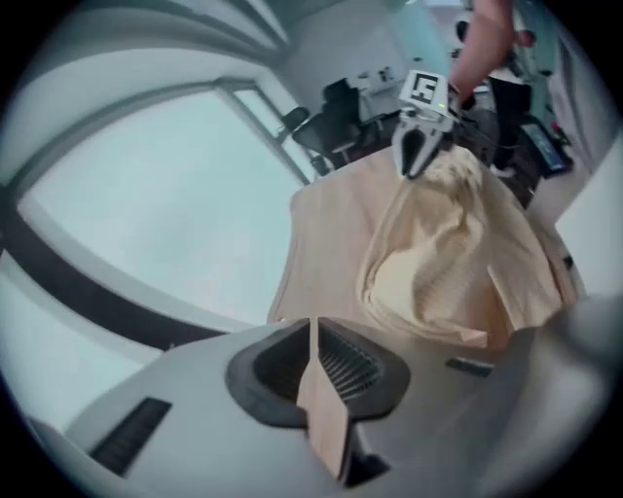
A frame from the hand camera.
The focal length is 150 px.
Between the spot at (240, 149) and the spot at (219, 180), what's closest to the camera? I'd say the spot at (219, 180).
Report the depth value at the spot at (201, 209). Measure in metres. I'd say 0.613 meters.
Can you tell me whether the spot at (202, 168) or the spot at (332, 257) is closer to the camera? Closer: the spot at (332, 257)
